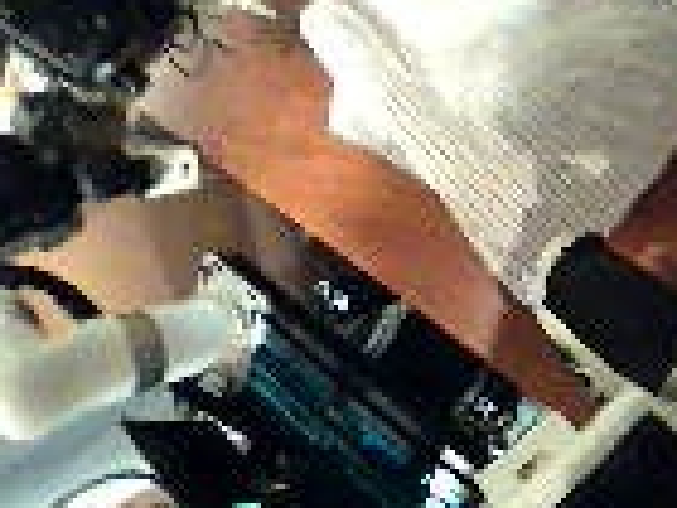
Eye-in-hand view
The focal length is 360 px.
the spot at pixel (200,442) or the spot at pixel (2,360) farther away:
the spot at pixel (200,442)
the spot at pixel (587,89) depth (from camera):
17.1 cm
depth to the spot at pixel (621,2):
17.7 cm
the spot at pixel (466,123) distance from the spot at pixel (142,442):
47.2 cm
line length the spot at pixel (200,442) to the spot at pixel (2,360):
32.0 cm
